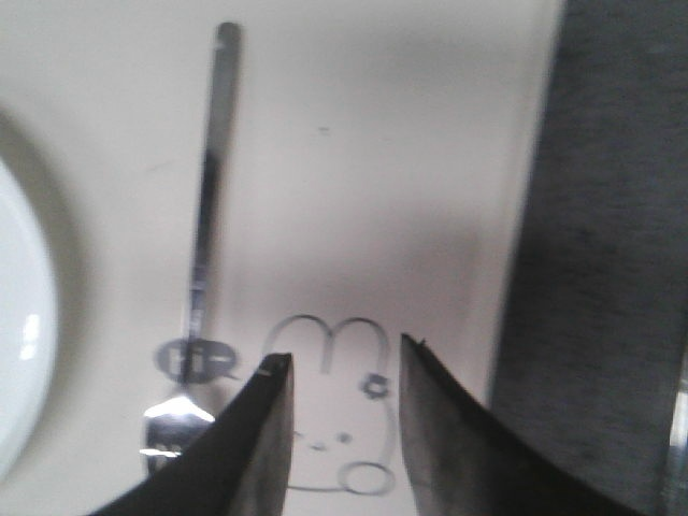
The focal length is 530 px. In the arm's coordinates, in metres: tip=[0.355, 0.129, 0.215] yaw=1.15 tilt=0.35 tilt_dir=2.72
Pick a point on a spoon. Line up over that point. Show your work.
Spoon: at (175, 421)
Where the gripper would land: (351, 325)
Error right in the image ≈ -0.069 m
Error up in the image ≈ -0.035 m
Image right, in the arm's axes = (cos(yaw), sin(yaw)) = (cos(1.15), sin(1.15)) = (0.408, 0.913)
Image up, in the arm's axes = (-sin(yaw), cos(yaw)) = (-0.913, 0.408)
Move = error right · image right + error up · image up = -0.069 · (0.408, 0.913) + (-0.035) · (-0.913, 0.408) = (0.004, -0.077) m
Target = tip + move = (0.355, 0.129) + (0.004, -0.077) = (0.359, 0.052) m
Length of the move = √(0.004² + (-0.077)²) = 0.077 m
Lined up before the move (within 0.02 m)? 0.077 ≥ 0.02, so no
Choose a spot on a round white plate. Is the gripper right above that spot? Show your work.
Round white plate: at (27, 280)
Where the gripper would land: (351, 325)
Error right in the image ≈ -0.115 m
Error up in the image ≈ 0.022 m
Image right, in the arm's axes = (cos(yaw), sin(yaw)) = (cos(1.15), sin(1.15)) = (0.408, 0.913)
Image up, in the arm's axes = (-sin(yaw), cos(yaw)) = (-0.913, 0.408)
Move = error right · image right + error up · image up = -0.115 · (0.408, 0.913) + 0.022 · (-0.913, 0.408) = (-0.067, -0.096) m
Target = tip + move = (0.355, 0.129) + (-0.067, -0.096) = (0.288, 0.033) m
Length of the move = √((-0.067)² + (-0.096)²) = 0.117 m
Lined up (within 0.02 m)? 0.117 ≥ 0.02, so no
